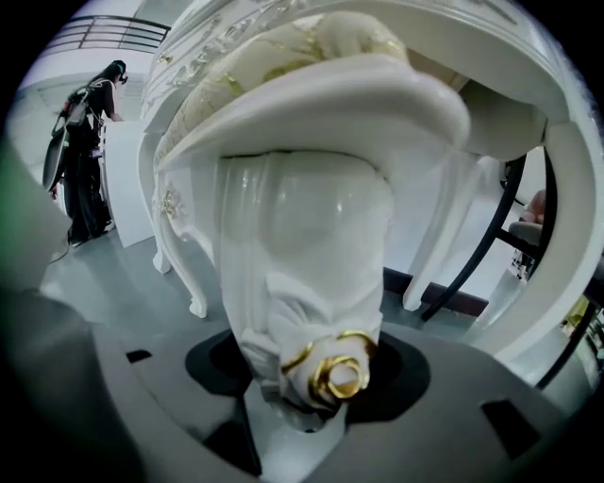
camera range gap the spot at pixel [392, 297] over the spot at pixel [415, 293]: 7.1 cm.
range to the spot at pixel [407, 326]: 39.3 cm.
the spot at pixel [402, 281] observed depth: 49.8 cm.
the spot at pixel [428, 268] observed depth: 38.8 cm.
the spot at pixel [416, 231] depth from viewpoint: 41.3 cm.
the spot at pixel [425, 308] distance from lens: 43.6 cm.
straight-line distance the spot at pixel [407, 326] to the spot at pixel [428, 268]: 21.6 cm.
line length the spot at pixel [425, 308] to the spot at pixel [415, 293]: 10.3 cm.
